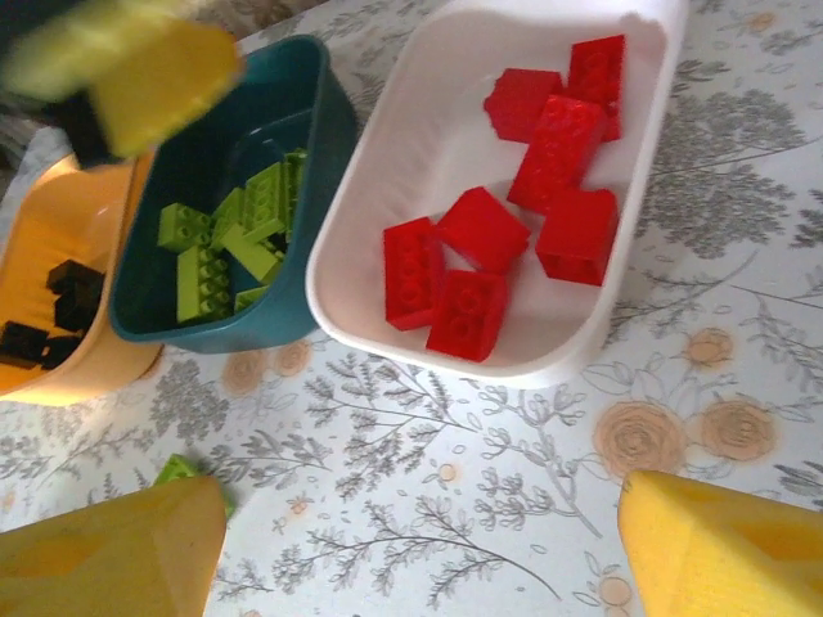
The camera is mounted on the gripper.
Quick question: the dark teal container at (289, 103) or the white tub at (430, 147), which is farther from the gripper's fingertips?
(1) the white tub
(2) the dark teal container
(2)
Farther from the gripper's fingertips: the lime green lego at (184, 225) or the lime green brick at (175, 468)?
(1) the lime green lego
(2) the lime green brick
(1)
